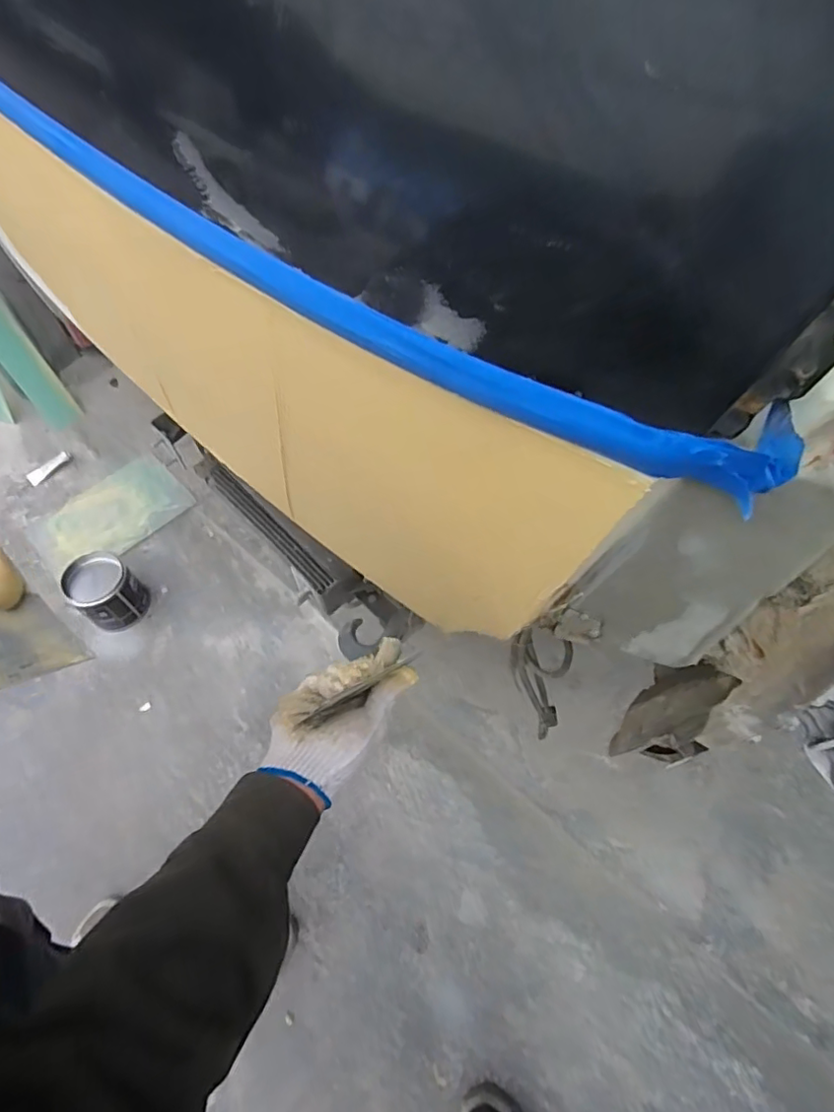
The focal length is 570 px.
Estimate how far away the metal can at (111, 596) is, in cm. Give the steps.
Edges: (73, 560), (136, 623)
Physical span ≈ 22.8 cm
Apparent span = √((136 - 73)² + (623 - 560)²) = 89 px
Distance from the camera = focal length × physical span / apparent span = 570 × 22.8 / 89 = 146.0 cm
